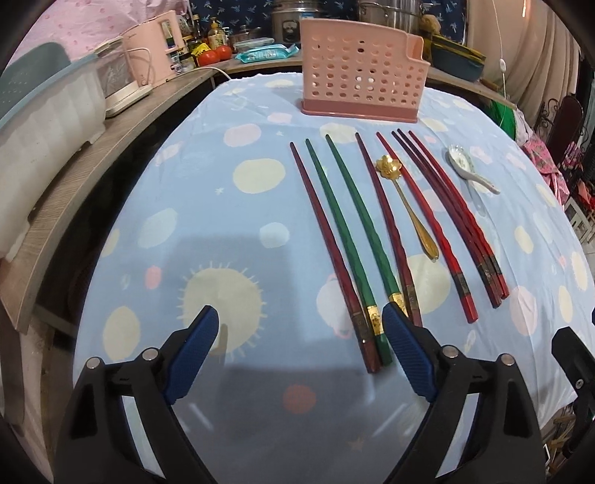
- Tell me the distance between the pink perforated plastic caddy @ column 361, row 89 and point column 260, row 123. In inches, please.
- That's roughly 5.8in.
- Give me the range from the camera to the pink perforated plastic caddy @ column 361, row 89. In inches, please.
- Close to 10.1in.
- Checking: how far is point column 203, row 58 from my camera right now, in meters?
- It's about 0.587m away.
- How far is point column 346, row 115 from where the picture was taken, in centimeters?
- Close to 28.6cm.
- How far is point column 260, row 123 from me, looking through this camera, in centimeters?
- Depth: 28.0cm.
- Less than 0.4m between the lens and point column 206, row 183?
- Yes.
